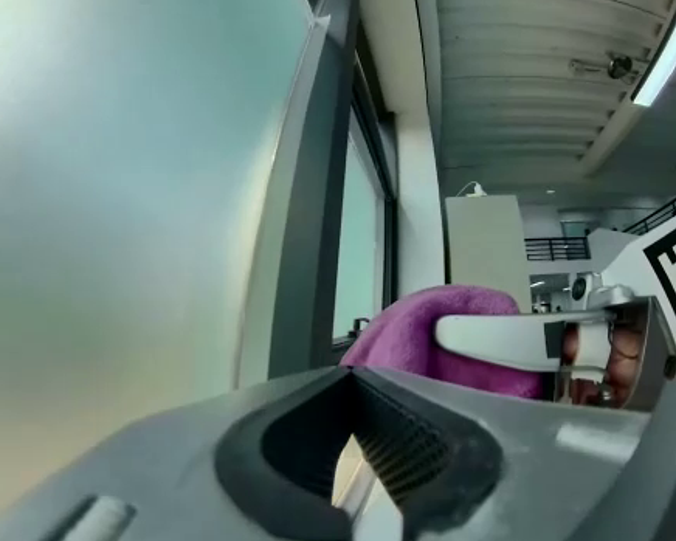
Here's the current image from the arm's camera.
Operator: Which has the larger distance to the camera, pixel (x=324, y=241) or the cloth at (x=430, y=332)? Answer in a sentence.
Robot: Of pixel (x=324, y=241) and the cloth at (x=430, y=332), the one farther from the camera is pixel (x=324, y=241).
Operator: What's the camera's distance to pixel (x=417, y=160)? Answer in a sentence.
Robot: As far as I can tell, pixel (x=417, y=160) is 55.0 in from the camera.
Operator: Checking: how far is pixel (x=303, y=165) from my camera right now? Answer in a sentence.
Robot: The camera's distance to pixel (x=303, y=165) comes out to 14.4 in.
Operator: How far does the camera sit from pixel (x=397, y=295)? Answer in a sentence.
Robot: Relative to the camera, pixel (x=397, y=295) sits at a depth of 48.8 in.
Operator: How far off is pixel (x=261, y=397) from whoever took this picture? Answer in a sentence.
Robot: From where the picture was taken, pixel (x=261, y=397) is about 3.1 in away.
